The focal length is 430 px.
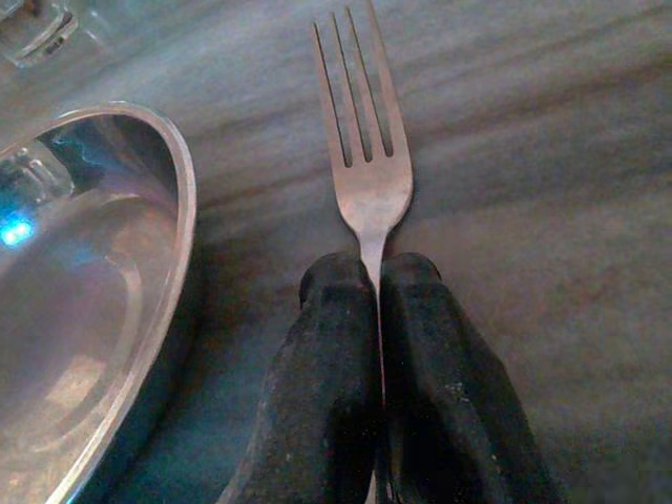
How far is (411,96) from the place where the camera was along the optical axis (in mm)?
137

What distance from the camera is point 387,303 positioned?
8.4 cm

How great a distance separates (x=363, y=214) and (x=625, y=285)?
2.53 inches

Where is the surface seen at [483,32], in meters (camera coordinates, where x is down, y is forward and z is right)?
(-0.071, 0.139, 0.050)

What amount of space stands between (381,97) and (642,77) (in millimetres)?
73

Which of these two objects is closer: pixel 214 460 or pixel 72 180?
pixel 214 460

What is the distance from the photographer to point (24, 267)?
0.567 feet

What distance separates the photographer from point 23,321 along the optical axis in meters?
0.16

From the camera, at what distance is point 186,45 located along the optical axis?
23.8cm

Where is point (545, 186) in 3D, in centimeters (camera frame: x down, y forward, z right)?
(-1.5, 10.4, 5.3)

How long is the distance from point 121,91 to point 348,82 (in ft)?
0.53

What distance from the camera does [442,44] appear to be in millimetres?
143

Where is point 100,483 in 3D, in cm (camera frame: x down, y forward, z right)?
(4.6, 8.3, -4.5)

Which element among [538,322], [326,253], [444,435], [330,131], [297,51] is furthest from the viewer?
[297,51]

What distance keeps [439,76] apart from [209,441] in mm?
125

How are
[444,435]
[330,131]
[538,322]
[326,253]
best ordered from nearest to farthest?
[444,435] → [538,322] → [326,253] → [330,131]

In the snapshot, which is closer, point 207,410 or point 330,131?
point 207,410

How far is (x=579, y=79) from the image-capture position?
0.380 feet

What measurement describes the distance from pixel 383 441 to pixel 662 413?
0.05m

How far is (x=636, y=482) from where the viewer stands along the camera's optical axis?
0.230 ft

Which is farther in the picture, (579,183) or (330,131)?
(330,131)

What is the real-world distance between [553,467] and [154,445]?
0.09 m

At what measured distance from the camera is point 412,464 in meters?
0.07
